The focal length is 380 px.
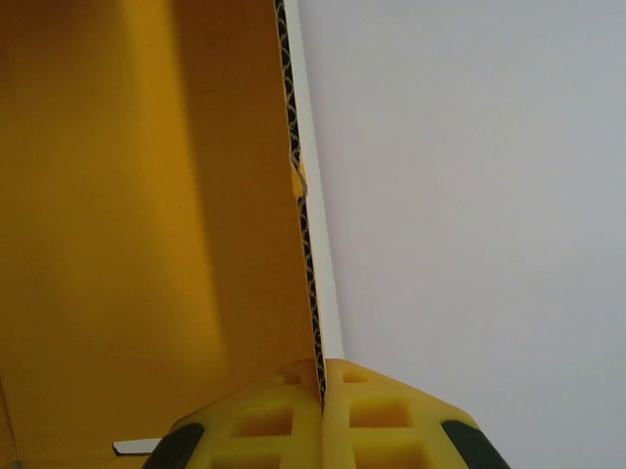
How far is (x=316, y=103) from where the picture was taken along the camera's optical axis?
0.475 meters

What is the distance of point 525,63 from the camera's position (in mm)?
418

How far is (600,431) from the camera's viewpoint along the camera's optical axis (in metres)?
0.487

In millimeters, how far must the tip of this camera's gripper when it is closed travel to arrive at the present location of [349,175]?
411

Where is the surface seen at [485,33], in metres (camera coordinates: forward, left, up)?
(0.420, -0.189, 0.222)

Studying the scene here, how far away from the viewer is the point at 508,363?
49.0 centimetres

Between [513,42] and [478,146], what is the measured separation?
4.53 inches

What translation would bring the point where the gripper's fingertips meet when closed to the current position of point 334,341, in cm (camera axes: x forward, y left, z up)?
(40.9, -2.4, -10.6)

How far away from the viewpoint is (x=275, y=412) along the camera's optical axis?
7.2 cm

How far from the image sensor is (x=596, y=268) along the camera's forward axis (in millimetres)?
450

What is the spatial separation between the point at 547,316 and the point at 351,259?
0.825ft

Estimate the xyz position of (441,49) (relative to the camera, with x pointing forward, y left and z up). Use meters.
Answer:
(0.430, -0.144, 0.210)

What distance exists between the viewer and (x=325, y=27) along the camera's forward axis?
452 mm

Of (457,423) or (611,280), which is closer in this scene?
(457,423)

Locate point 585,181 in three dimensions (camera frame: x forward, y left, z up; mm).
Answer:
(434, -310, 61)

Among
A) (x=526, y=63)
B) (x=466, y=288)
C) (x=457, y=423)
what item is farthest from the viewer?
(x=466, y=288)

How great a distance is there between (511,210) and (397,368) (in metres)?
0.259

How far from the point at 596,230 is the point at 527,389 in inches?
8.62

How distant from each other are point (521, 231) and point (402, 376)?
0.251 meters

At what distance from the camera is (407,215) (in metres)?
0.479

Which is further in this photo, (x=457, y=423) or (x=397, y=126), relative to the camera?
(x=397, y=126)

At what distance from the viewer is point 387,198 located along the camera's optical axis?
482 mm

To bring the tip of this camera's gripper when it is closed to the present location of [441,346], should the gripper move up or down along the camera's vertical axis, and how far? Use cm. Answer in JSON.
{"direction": "down", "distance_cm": 11.4}

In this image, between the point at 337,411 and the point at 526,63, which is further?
the point at 526,63

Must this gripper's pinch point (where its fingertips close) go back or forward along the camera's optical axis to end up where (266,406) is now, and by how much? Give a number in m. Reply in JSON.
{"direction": "back", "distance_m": 0.022}

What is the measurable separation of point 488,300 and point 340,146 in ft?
0.881

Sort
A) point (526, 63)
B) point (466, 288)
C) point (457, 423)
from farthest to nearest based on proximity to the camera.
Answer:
1. point (466, 288)
2. point (526, 63)
3. point (457, 423)
